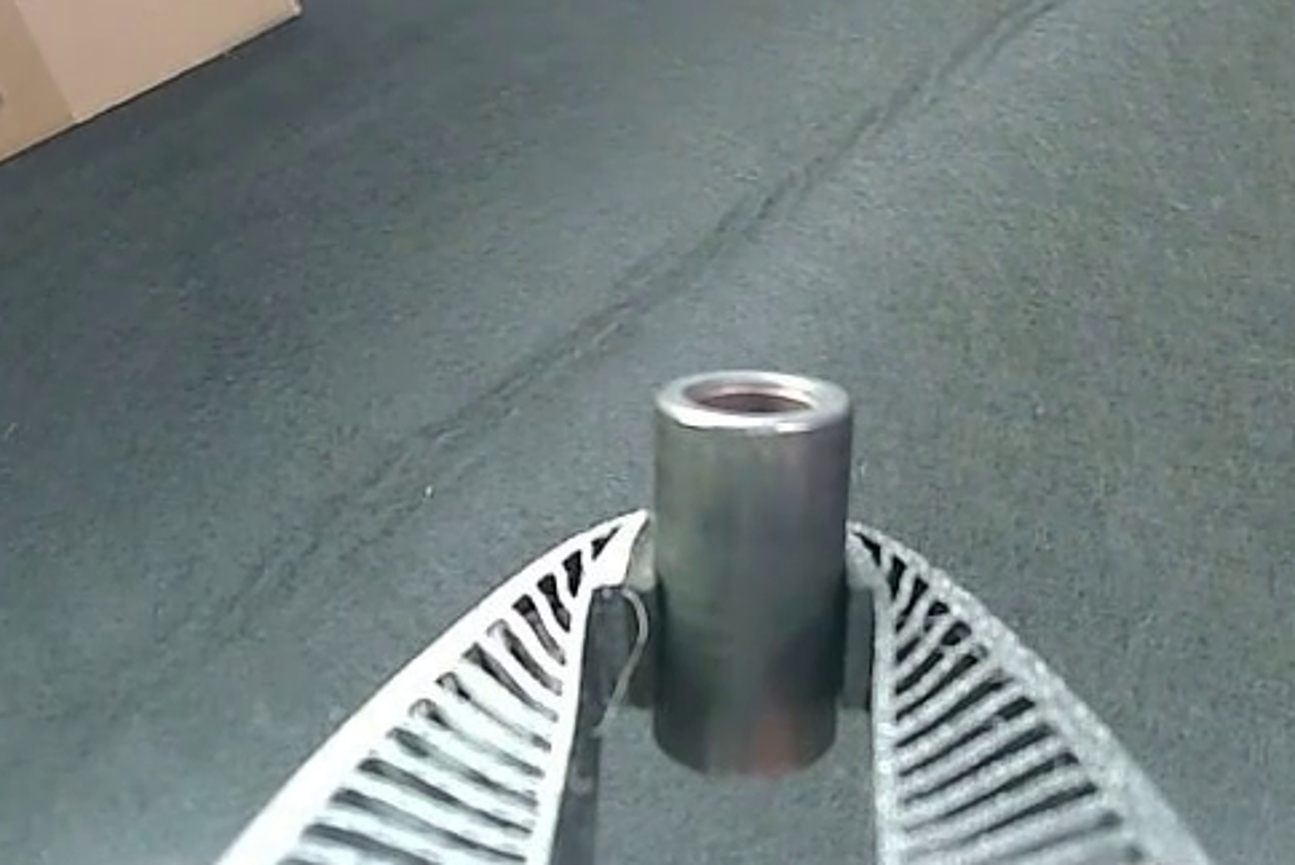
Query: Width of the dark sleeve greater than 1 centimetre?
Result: Yes.
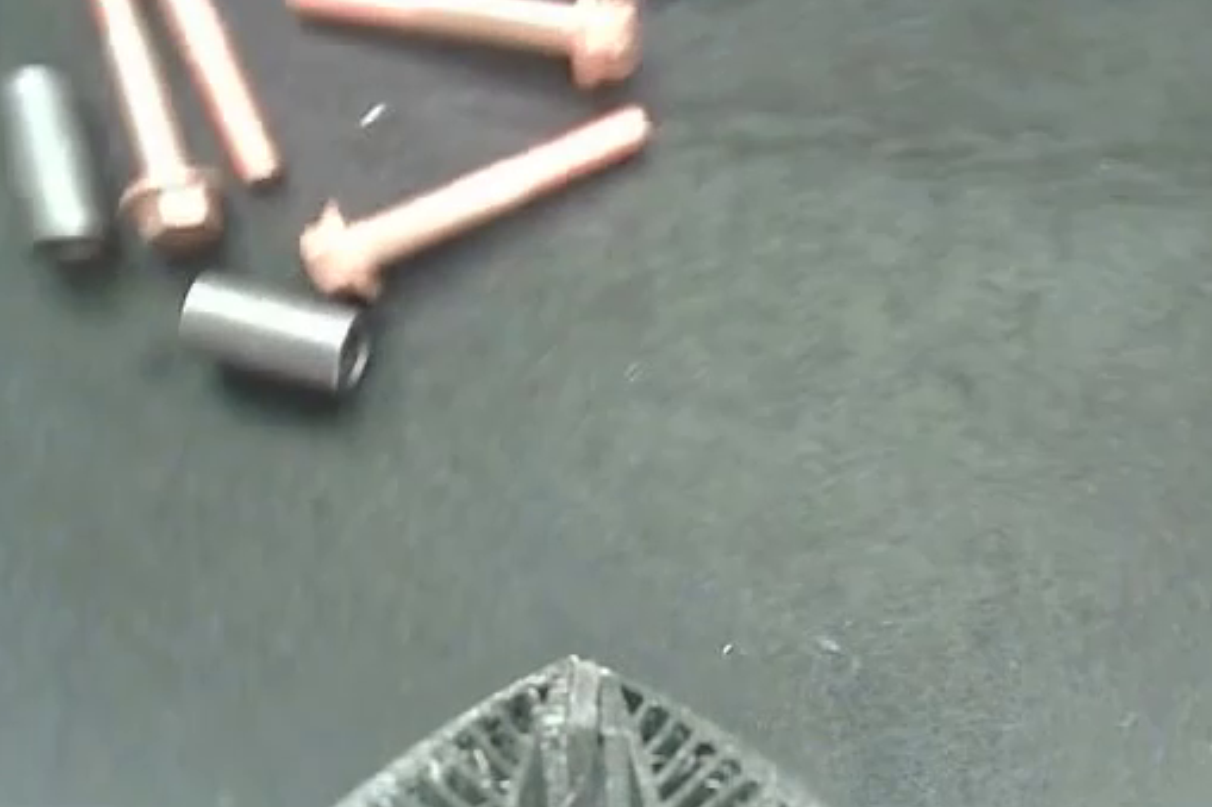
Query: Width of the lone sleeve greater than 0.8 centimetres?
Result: Yes.
